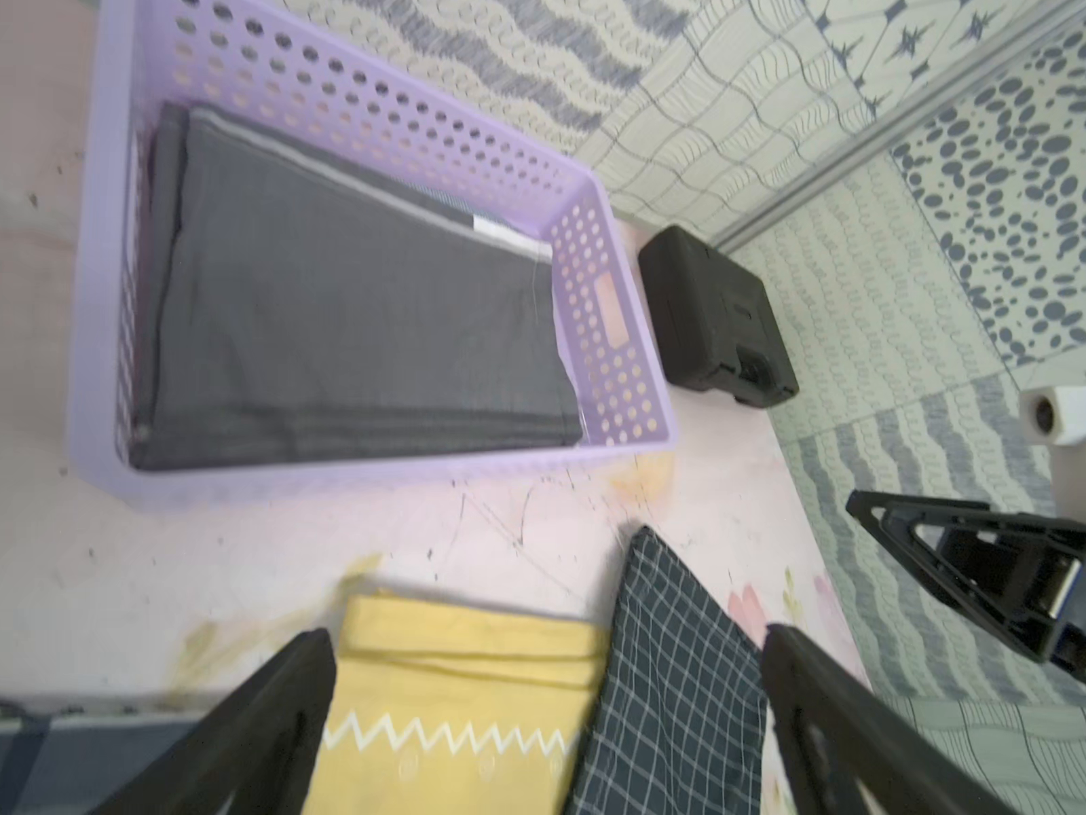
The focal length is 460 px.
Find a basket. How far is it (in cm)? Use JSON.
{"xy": [236, 55], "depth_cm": 26.3}
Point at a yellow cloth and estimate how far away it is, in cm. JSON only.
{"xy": [463, 689], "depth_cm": 24.8}
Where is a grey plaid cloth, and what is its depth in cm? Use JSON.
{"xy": [675, 739], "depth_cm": 33.5}
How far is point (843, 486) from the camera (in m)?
0.668
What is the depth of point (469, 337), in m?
0.322
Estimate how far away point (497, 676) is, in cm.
26.6
